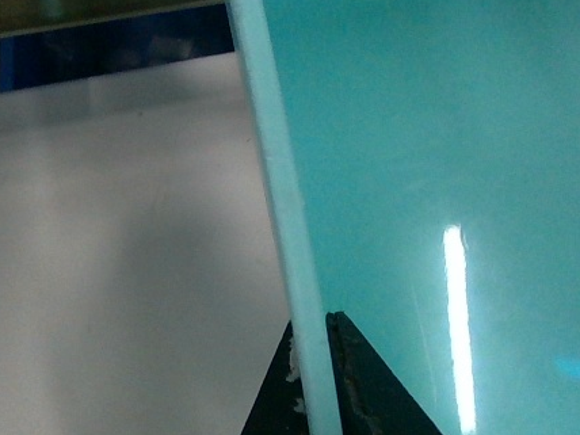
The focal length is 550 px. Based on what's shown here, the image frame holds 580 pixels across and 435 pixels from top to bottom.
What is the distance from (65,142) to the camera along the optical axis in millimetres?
320

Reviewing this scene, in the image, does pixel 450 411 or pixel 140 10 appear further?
pixel 140 10

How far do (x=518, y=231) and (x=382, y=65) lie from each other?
0.069m

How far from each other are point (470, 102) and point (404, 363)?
0.290 ft

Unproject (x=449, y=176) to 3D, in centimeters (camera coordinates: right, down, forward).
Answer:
(5.1, -1.3, 17.8)

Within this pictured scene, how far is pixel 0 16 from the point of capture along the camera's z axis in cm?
26.8

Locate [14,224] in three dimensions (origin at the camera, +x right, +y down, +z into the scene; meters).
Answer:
(-0.156, 0.004, 0.302)

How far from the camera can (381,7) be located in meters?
0.184

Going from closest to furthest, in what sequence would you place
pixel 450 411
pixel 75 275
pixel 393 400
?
pixel 393 400
pixel 450 411
pixel 75 275

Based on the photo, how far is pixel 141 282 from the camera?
11.47 inches

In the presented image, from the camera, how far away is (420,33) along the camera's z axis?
18.5 centimetres

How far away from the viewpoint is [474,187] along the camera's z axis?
7.04 inches

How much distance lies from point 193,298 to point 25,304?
88 mm

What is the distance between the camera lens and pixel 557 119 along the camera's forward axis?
0.617 ft

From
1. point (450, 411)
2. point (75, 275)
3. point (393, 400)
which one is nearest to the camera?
point (393, 400)

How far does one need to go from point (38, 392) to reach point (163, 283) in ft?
0.262

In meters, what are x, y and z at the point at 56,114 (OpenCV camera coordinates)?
(-0.140, -0.062, 0.322)

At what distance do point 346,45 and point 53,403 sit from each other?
215 mm

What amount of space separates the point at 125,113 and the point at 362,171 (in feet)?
0.660

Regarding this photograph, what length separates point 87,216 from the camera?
1.006ft

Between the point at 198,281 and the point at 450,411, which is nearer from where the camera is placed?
the point at 450,411

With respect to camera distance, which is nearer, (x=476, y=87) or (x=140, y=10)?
(x=476, y=87)

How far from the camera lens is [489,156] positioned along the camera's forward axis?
0.182m
